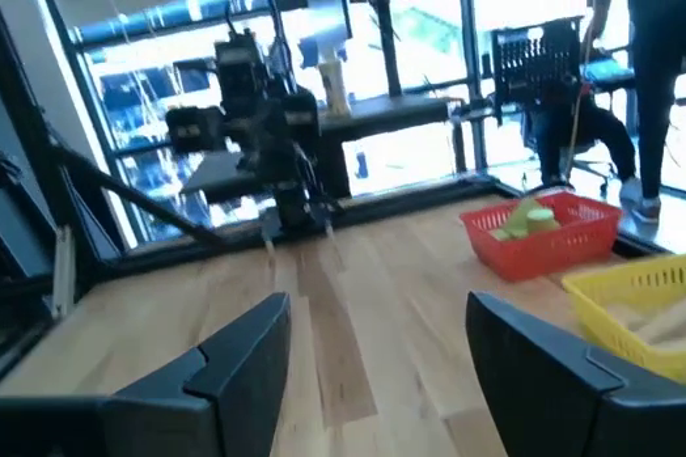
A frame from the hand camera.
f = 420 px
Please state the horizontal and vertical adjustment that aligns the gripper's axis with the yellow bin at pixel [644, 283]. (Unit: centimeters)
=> 25.0 right; 10.8 down
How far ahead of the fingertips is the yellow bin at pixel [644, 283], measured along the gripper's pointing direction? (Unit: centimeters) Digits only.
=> 22.8
